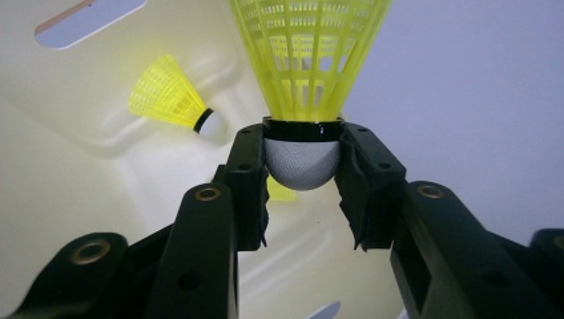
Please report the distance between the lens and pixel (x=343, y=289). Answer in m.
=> ~0.257m
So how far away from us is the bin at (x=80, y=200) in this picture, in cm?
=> ~27.9cm
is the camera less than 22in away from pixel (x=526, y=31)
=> Yes
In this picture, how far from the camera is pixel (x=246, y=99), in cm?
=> ~29.1cm
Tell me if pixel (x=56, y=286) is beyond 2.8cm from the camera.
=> Yes
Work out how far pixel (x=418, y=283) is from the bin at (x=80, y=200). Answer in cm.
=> ~31.0cm
